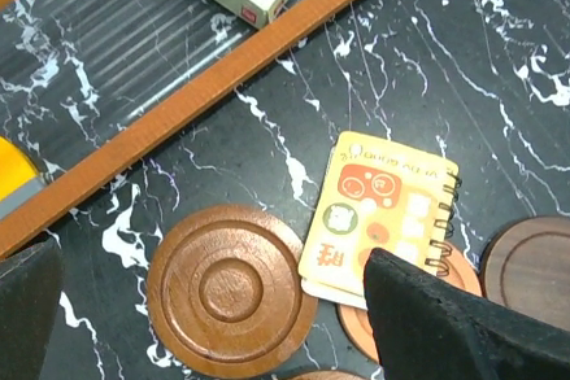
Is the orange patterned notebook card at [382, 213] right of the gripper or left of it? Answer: Right.
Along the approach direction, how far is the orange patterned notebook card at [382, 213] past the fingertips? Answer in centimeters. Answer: 11.6 centimetres.
